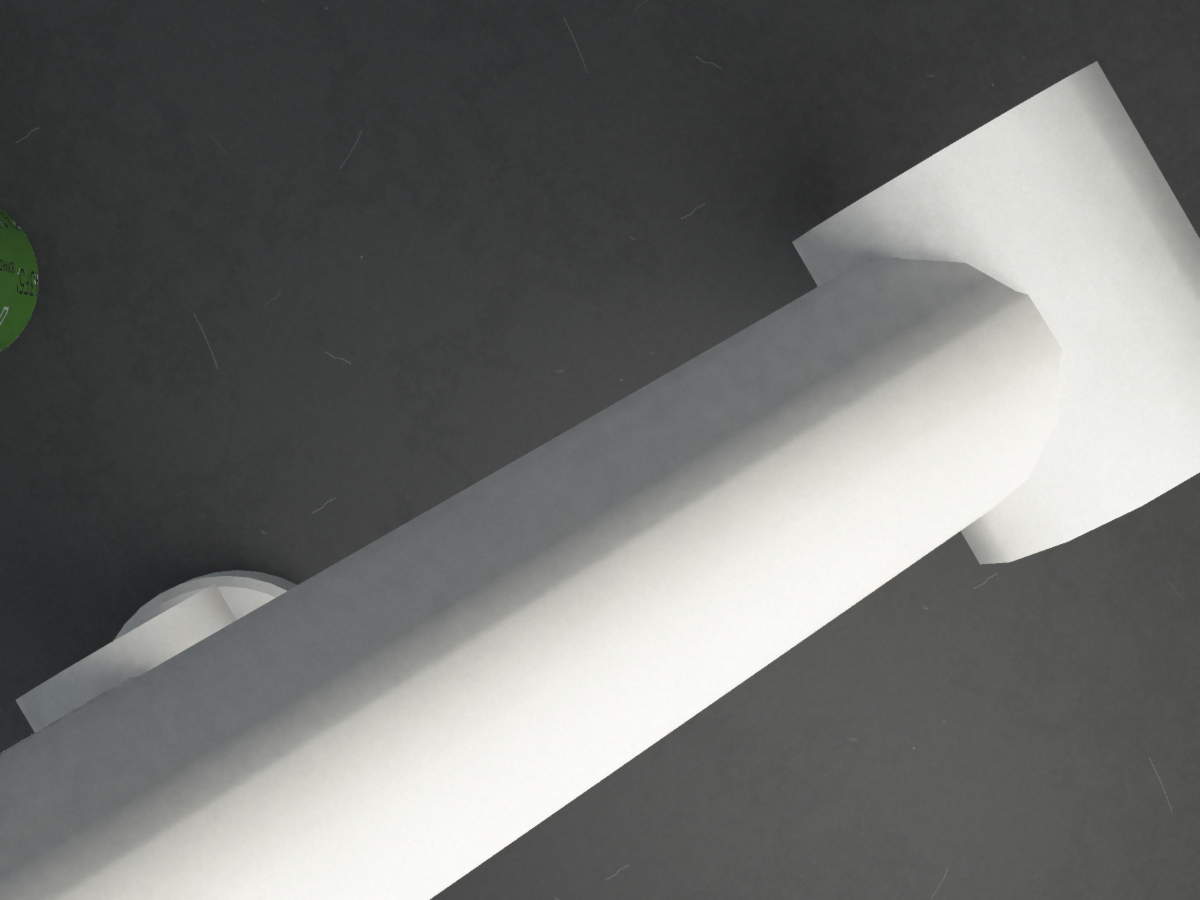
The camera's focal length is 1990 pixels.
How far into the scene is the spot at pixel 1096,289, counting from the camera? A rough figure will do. about 0.44 m
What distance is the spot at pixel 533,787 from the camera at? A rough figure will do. about 0.37 m
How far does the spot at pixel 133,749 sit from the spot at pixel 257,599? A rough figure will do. about 0.49 m
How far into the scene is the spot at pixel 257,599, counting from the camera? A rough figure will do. about 0.83 m
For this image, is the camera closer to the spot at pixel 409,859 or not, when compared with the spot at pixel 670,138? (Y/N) Y
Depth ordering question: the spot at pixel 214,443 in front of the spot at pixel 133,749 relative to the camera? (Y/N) N
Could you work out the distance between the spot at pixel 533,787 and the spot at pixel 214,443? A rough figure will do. about 0.52 m
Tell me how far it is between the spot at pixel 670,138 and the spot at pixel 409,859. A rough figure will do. about 0.55 m
